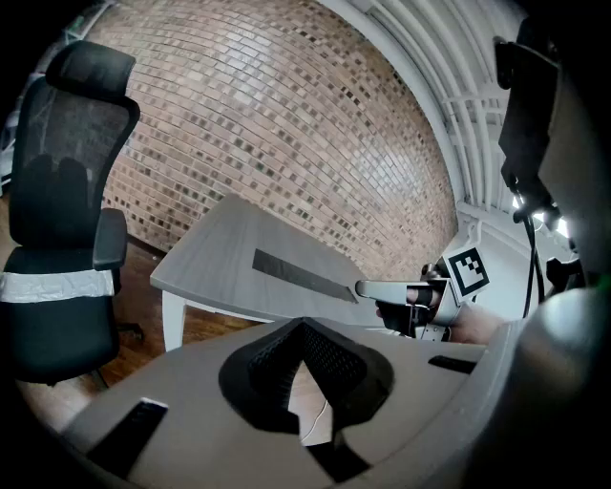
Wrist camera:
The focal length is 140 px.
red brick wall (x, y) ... <285, 125>
